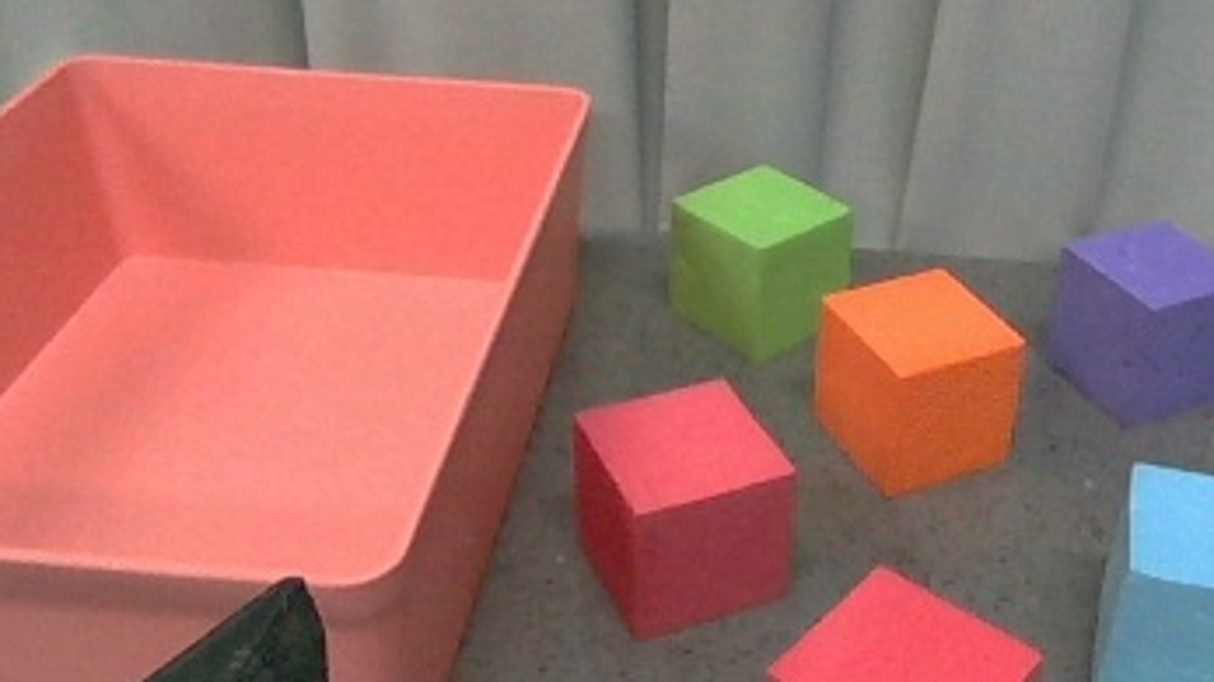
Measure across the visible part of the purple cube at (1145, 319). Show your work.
Real span ~ 9.3 cm
Edge pixels: (1123, 421), (1167, 226)
Span in the image = sqrt((1167 - 1123)**2 + (421 - 226)**2) = 200 px
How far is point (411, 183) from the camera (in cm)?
65.5
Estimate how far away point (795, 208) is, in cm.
63.8
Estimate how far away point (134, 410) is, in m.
0.578
